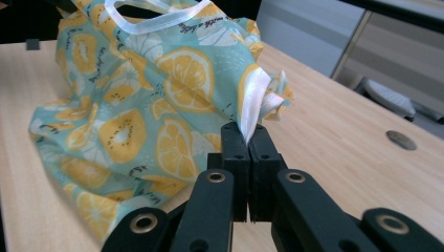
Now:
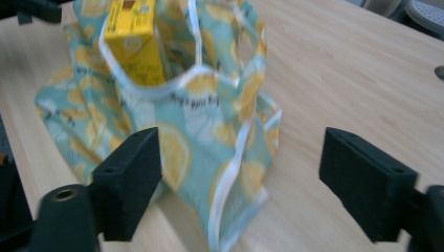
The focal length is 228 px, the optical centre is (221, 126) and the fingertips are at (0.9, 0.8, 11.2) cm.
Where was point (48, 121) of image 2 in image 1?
[40, 144]
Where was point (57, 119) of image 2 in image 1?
[48, 141]
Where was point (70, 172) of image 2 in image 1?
[56, 197]
